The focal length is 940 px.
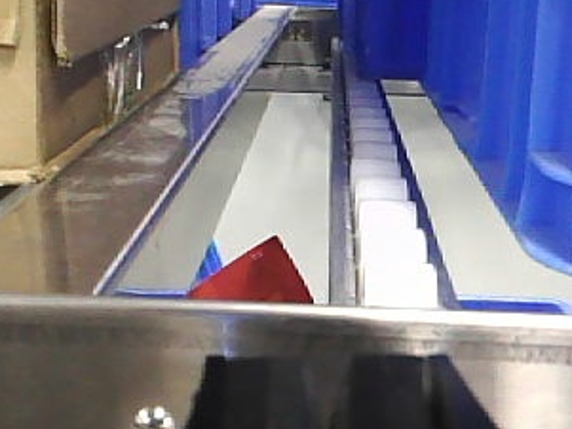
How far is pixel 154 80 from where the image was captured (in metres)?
0.55

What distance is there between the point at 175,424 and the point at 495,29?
0.22 m

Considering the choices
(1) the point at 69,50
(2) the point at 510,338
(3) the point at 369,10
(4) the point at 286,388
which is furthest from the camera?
(3) the point at 369,10

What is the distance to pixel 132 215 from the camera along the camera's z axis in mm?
287

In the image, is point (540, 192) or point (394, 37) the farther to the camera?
point (394, 37)

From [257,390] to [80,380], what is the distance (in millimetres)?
112

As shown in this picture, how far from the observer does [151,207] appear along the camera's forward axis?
298 mm

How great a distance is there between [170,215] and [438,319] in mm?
143

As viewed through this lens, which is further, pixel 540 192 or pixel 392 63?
pixel 392 63

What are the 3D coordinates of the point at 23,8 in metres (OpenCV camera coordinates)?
(-0.095, -0.075, 0.342)

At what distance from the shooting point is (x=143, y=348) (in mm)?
199

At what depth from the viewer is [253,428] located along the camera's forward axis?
0.303ft

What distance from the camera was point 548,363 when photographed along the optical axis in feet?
0.63

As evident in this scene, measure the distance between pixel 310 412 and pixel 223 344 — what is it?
10.2 centimetres

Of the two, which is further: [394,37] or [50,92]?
[394,37]

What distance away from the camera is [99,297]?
203mm

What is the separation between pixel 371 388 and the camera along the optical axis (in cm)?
9.9

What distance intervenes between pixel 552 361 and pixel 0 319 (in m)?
0.12

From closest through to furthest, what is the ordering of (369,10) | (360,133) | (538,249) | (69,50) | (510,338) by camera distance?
(510,338) → (538,249) → (69,50) → (360,133) → (369,10)

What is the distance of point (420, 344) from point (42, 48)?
219mm

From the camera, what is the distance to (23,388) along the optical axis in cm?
20.3

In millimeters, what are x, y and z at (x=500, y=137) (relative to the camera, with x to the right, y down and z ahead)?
(82, -29, 354)

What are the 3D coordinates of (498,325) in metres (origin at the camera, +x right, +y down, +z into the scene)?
(0.044, 0.023, 0.192)
